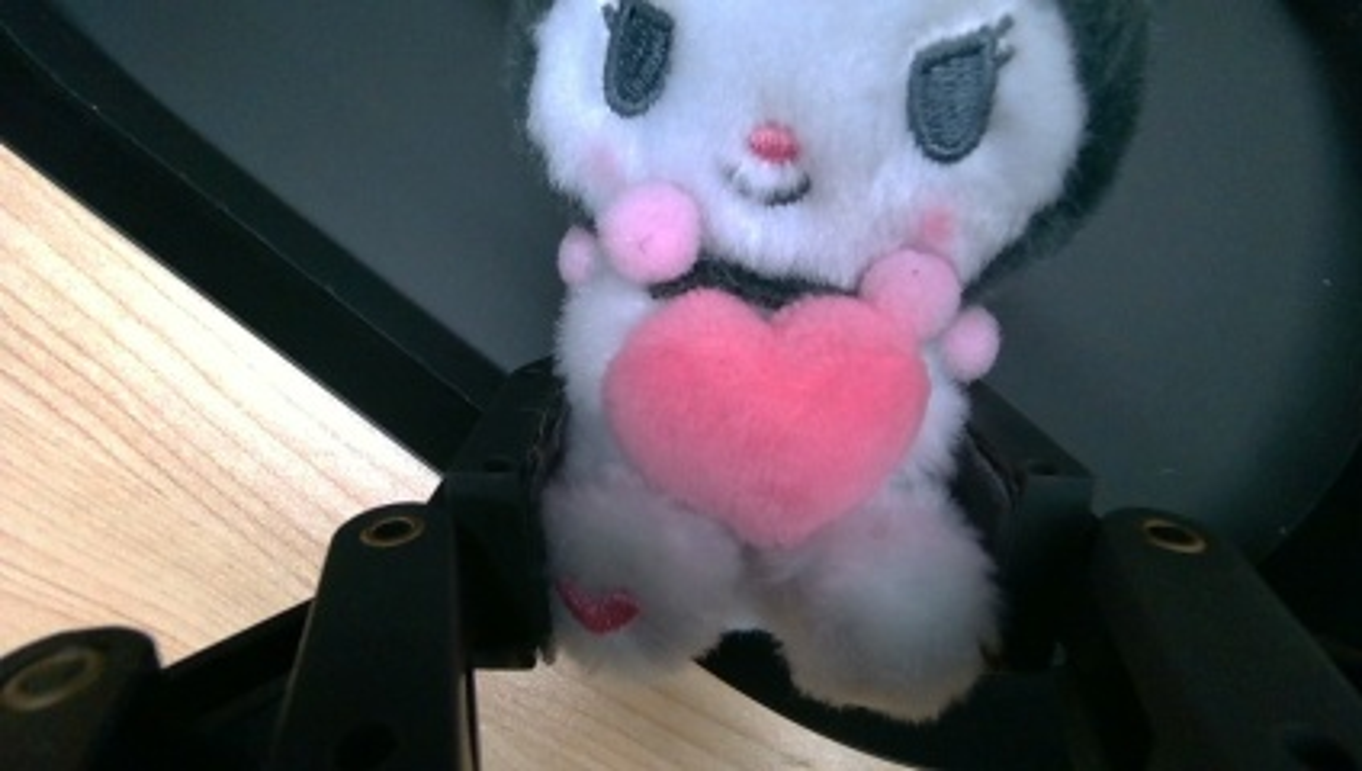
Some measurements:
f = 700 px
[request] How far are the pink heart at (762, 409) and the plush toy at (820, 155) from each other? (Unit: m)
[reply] 0.022 metres
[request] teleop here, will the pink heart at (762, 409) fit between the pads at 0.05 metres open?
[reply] yes
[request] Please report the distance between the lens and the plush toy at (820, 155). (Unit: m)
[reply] 0.060 metres
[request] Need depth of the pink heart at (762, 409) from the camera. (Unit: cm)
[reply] 5.9 centimetres
